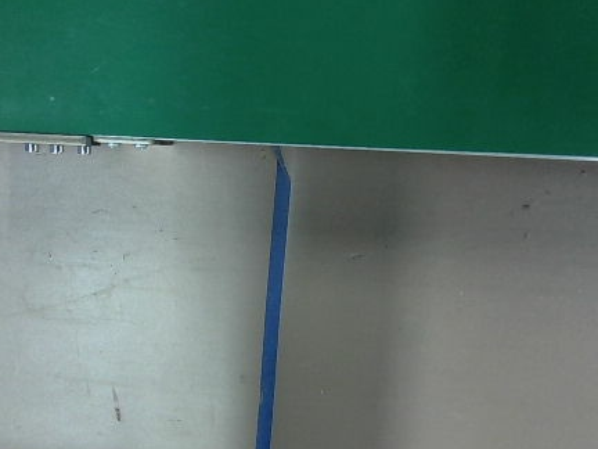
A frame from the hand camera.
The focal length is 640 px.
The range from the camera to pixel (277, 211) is 42.4 cm.
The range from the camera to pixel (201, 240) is 42.2 cm.
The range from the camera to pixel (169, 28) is 33.7 cm.
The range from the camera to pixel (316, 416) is 44.2 cm.
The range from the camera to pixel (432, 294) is 43.9 cm.
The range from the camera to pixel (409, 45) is 34.8 cm.
